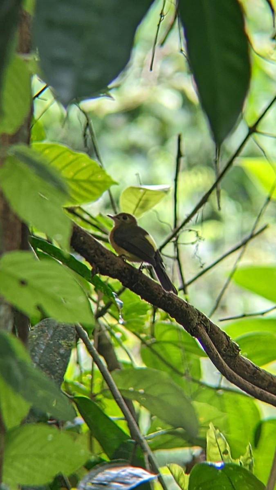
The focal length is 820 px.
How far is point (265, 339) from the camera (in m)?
0.933
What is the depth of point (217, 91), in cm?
44.6
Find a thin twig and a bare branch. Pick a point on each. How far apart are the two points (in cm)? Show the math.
Thin twig: pixel (175, 207), depth ~ 89.3 cm
Bare branch: pixel (227, 254), depth ~ 91.7 cm
Difference across the image ~ 7.9 cm
Depth difference = 91.7 - 89.3 = 2.4 cm
Straight-line distance = sqrt(difference across the image**2 + depth difference**2) = sqrt(7.9**2 + 2.4**2) = 8.3 cm
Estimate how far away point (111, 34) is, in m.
0.455
